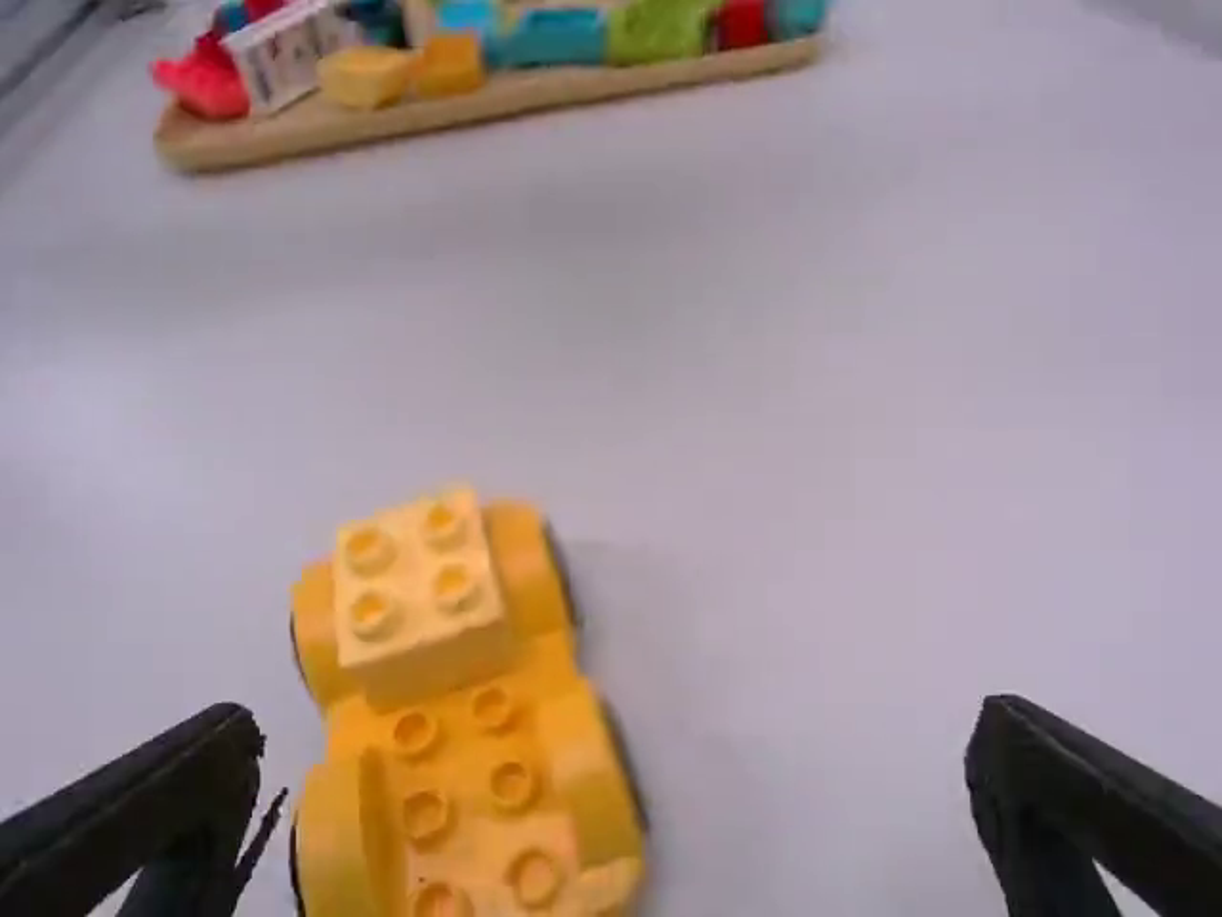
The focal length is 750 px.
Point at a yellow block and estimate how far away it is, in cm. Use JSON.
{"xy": [358, 77], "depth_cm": 40.4}
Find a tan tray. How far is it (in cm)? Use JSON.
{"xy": [316, 125], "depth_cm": 40.8}
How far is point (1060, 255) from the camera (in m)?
0.273
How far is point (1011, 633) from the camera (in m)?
0.172
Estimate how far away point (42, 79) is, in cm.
52.7
